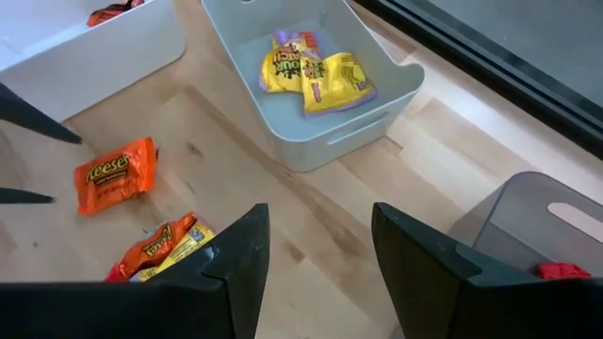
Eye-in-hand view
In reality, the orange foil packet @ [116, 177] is 4.7 cm wide.
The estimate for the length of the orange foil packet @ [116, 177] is 7.8 cm.
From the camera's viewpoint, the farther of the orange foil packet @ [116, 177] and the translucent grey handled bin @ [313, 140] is the orange foil packet.
